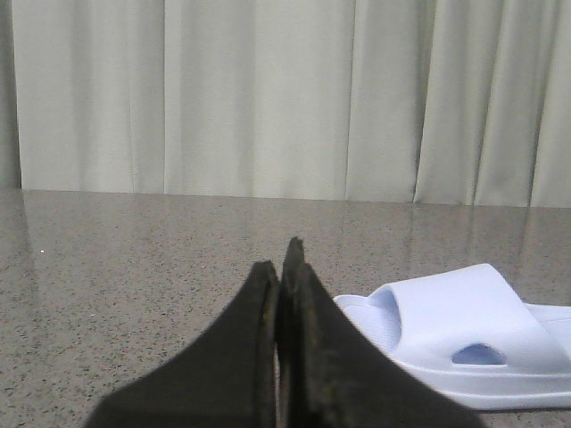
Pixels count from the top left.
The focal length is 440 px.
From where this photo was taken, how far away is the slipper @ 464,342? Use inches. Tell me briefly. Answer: 10.5 inches or so.
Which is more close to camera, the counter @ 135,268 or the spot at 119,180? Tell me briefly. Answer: The counter @ 135,268, it seems.
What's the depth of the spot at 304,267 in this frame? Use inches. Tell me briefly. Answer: It's 4.6 inches away.
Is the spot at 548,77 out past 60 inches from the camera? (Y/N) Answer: N
